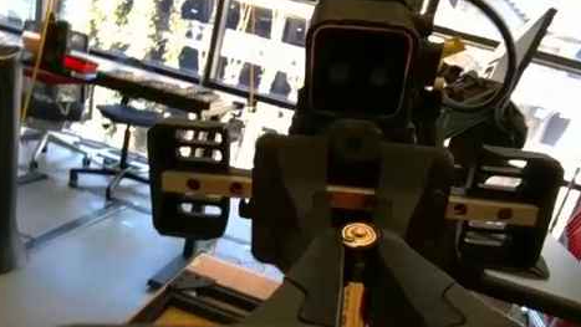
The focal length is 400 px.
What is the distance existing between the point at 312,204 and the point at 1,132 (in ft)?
6.53

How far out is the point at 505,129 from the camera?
448 mm

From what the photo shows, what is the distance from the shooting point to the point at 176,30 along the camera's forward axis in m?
3.44

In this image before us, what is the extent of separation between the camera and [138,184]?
10.503 feet

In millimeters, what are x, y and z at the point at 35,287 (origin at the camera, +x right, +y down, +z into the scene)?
(-1150, 563, 1838)

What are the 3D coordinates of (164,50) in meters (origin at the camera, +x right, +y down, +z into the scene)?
(-1.059, -0.956, 3.486)

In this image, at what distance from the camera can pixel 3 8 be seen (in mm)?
3390

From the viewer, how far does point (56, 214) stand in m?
2.50

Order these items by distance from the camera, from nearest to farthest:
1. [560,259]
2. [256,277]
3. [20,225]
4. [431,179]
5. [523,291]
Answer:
[431,179], [256,277], [523,291], [560,259], [20,225]

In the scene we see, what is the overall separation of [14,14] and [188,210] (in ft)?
13.32

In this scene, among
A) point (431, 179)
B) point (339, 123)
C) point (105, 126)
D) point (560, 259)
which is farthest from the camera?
point (105, 126)

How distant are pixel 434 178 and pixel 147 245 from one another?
246.5cm

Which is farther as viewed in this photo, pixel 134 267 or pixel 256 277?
pixel 134 267

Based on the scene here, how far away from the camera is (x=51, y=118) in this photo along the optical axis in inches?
127.90

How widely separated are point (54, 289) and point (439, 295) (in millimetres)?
2174

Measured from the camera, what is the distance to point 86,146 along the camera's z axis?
3.35m

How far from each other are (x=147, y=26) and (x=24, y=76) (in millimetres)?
1695

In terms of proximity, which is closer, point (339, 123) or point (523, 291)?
point (339, 123)

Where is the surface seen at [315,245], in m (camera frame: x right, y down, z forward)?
(0.006, 0.019, 0.091)

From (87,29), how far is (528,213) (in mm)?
4014

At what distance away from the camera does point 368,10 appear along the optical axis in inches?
6.98

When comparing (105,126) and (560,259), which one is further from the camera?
(105,126)

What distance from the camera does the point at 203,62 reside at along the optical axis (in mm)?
3458
